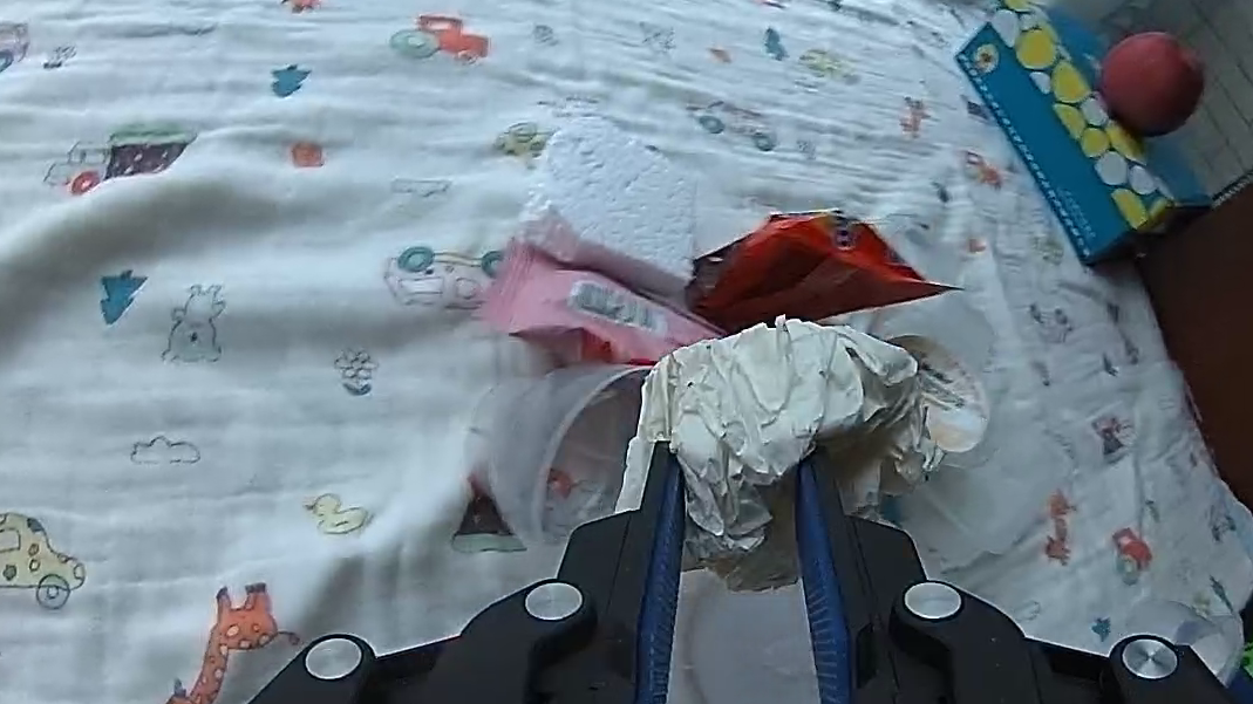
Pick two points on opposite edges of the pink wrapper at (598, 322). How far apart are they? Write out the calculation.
Real size ≈ 2.8 cm
Endpoints: (582, 360), (617, 282)
Apparent size = sqrt((617 - 582)^2 + (360 - 282)^2) = 85 px
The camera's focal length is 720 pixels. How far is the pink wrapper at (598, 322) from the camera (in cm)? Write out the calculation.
Distance = focal length * real size / apparent size = 720 * 2.8 / 85 = 23.7 cm
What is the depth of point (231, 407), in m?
0.174
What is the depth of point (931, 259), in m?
0.402
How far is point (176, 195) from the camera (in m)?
0.186
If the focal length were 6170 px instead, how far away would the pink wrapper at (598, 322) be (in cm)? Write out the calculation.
Distance = focal length * real size / apparent size = 6170 * 2.8 / 85 = 203.2 cm
